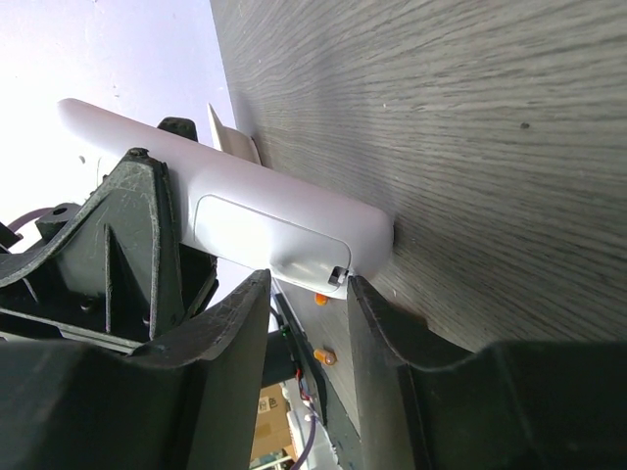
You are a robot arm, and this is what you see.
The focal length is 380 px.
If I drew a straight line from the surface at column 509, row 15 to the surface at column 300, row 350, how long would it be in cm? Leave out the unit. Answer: 40.6
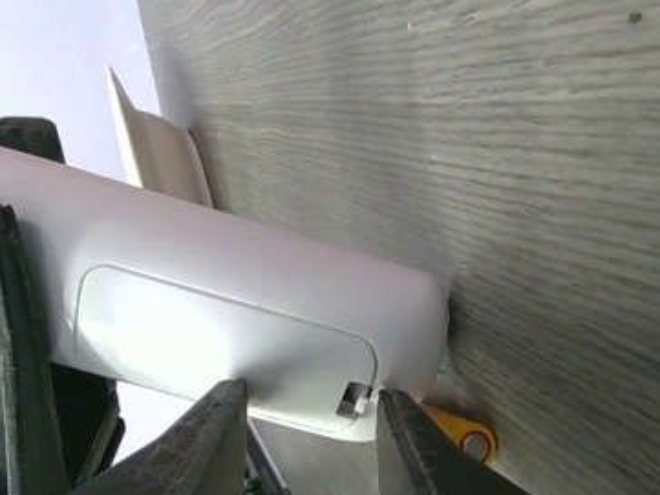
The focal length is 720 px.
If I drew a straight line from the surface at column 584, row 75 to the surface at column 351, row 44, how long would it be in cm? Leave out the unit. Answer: 8.7
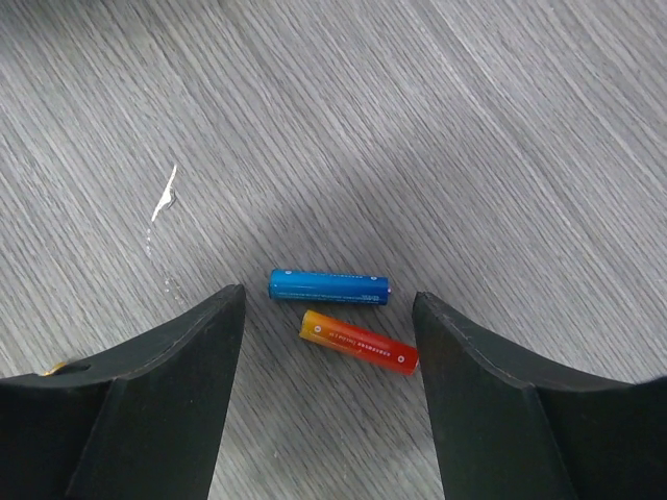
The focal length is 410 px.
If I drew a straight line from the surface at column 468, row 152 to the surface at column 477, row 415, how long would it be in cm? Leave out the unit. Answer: 10.6
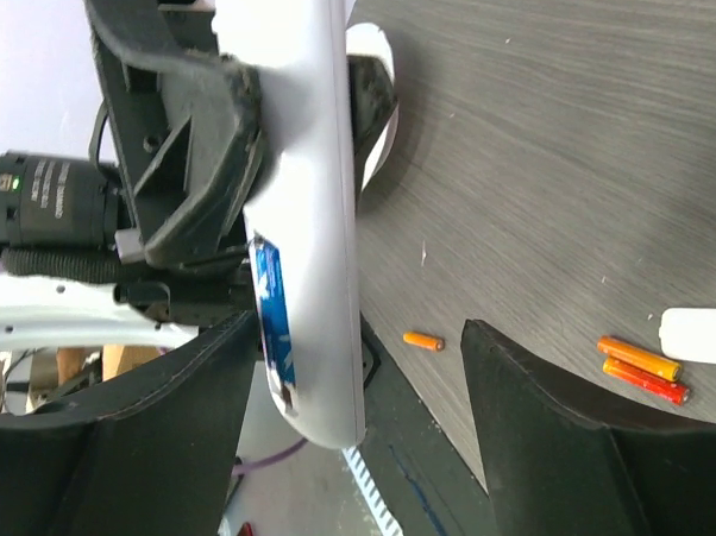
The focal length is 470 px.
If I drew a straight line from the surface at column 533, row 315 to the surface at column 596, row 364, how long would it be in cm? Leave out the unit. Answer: 5.3
